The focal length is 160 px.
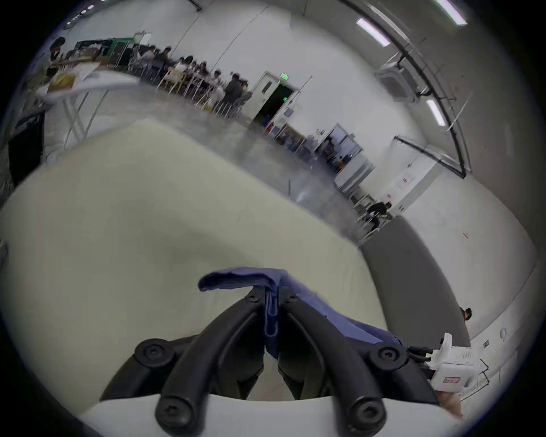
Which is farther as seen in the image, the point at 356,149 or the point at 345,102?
the point at 356,149

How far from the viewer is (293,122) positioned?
5771 millimetres

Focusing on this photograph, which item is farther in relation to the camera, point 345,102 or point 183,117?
point 345,102

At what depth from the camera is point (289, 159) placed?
4636 millimetres

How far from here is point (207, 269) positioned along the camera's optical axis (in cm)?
41.1

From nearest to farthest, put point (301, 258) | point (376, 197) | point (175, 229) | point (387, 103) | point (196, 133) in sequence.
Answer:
1. point (175, 229)
2. point (301, 258)
3. point (196, 133)
4. point (387, 103)
5. point (376, 197)

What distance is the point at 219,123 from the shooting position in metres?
3.207

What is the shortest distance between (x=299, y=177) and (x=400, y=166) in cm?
644.2

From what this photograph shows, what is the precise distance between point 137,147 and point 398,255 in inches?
67.39

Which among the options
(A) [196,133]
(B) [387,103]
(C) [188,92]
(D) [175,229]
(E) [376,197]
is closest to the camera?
(D) [175,229]

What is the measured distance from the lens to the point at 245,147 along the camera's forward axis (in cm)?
295.0

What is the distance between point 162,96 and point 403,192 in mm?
9506

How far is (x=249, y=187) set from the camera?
0.869 metres

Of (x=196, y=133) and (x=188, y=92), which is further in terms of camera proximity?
(x=188, y=92)

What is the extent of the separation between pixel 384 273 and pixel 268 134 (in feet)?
19.131

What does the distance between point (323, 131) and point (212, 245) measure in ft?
22.699

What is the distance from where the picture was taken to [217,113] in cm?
370.7

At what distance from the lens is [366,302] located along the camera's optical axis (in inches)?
30.81

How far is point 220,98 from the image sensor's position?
3257 millimetres

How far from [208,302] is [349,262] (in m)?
0.943

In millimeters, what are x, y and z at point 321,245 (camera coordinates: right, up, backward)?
(284, -160, -912)

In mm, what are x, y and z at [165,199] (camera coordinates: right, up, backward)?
(-362, 64, -469)

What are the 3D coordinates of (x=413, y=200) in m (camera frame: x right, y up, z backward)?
(6.701, 0.884, -5.837)
